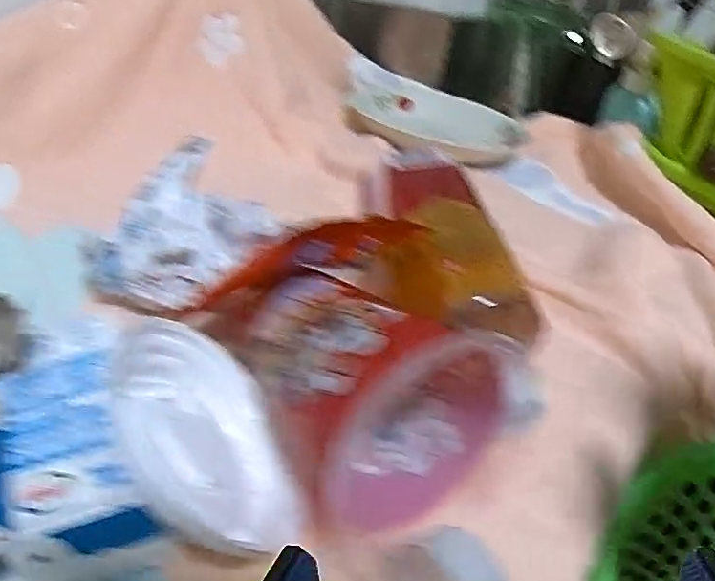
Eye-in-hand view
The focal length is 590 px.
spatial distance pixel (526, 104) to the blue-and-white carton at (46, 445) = 0.65 metres
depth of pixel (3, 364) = 0.21 metres
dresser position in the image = no dresser visible
